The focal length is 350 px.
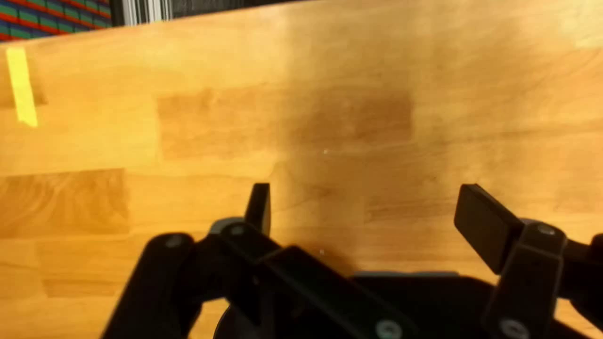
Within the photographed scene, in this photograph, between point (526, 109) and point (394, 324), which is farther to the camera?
point (526, 109)

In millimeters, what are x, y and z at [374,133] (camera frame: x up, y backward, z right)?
(39, -353, 73)

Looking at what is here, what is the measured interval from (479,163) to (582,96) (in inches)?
4.19

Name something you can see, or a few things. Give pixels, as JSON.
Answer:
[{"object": "bowl", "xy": [235, 326]}]

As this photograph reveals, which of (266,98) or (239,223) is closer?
(239,223)

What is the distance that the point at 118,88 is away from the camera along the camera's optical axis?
15.43 inches

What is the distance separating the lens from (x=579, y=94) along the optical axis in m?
0.320

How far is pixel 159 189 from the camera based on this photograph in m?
0.397

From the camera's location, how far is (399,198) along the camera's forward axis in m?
0.355

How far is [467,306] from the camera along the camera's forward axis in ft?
0.279

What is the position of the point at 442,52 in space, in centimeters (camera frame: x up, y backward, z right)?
(11.5, -33.5, 13.5)

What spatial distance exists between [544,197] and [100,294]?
1.651 feet

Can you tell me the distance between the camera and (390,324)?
0.069 metres

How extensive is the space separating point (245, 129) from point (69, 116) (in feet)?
0.707

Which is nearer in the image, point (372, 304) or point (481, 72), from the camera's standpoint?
point (372, 304)

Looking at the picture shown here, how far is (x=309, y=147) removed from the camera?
1.196 feet

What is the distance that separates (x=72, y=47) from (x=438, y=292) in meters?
0.460

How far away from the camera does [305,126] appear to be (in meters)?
0.363
